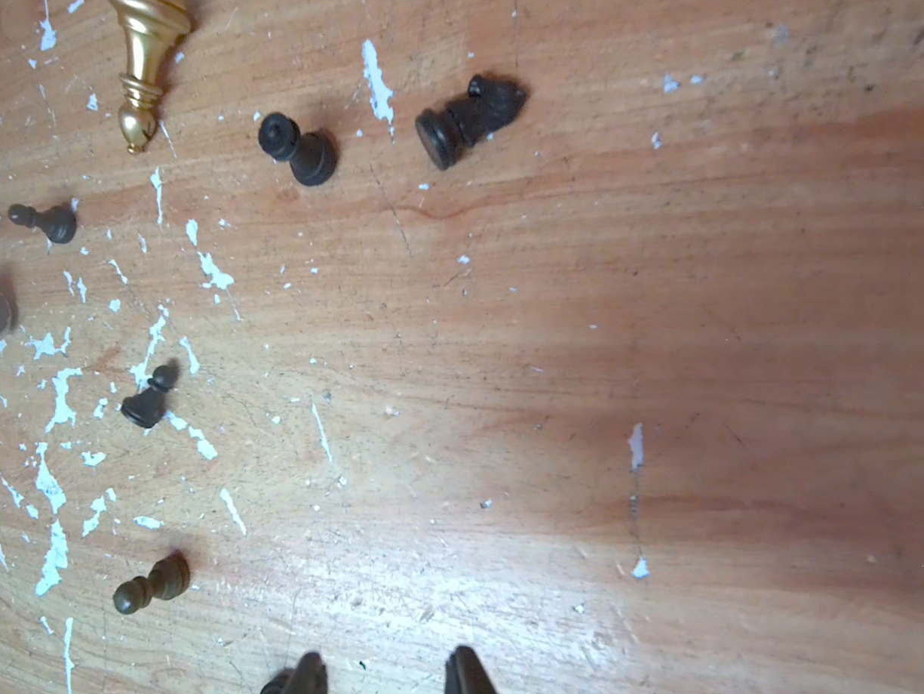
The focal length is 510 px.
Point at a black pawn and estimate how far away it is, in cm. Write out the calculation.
Position in the image: (311, 158)
Endpoints: (266, 116), (330, 174)
Size in pixels = sqrt((330 - 266)**2 + (174 - 116)**2) = 86 px
True size ~ 2.7 cm
Depth = focal length * true size / size in pixels = 510 * 2.7 / 86 = 16.0 cm
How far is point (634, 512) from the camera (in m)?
0.15
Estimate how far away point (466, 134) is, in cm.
15.6
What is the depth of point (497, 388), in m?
0.16
